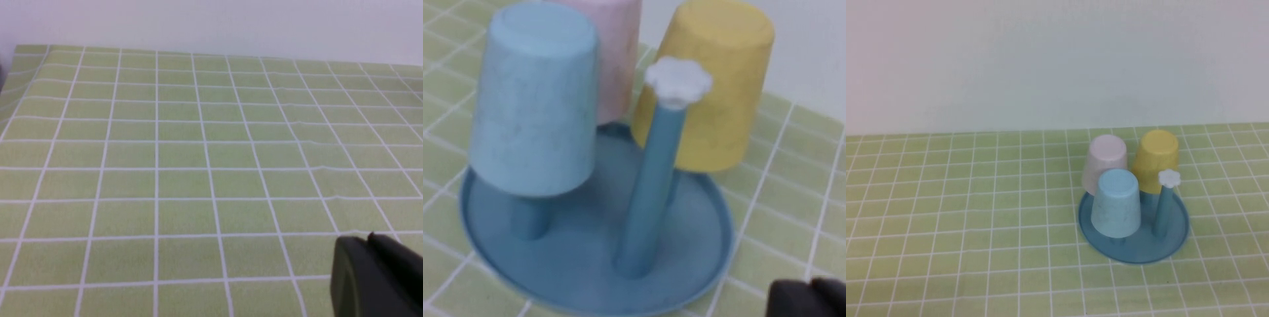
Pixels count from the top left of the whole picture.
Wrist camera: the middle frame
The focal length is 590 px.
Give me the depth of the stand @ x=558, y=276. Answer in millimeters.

369 mm

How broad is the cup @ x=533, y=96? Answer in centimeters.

6.4 cm

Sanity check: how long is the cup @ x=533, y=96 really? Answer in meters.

0.107 m

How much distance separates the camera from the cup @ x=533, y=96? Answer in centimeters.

29.7 cm

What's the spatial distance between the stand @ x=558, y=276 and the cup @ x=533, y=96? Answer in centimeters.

12.8 cm

